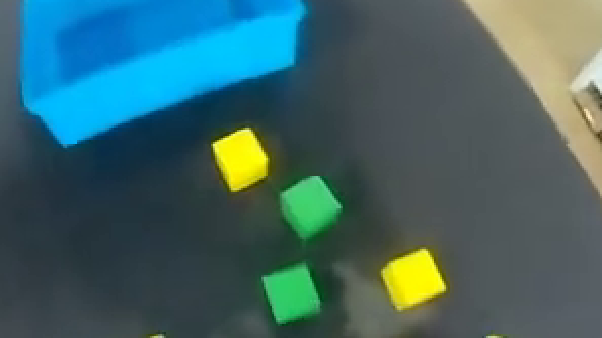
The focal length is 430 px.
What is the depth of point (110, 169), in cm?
30.6
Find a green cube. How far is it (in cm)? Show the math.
Location: (292, 294)
Edges: (283, 269), (300, 319)
Apparent span = √((300 - 283)² + (319 - 269)²) = 53 px
True span ≈ 3.3 cm
Depth = focal length × true span / apparent span = 430 × 3.3 / 53 = 26.8 cm
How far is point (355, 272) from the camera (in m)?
0.30
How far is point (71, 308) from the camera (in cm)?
26.0
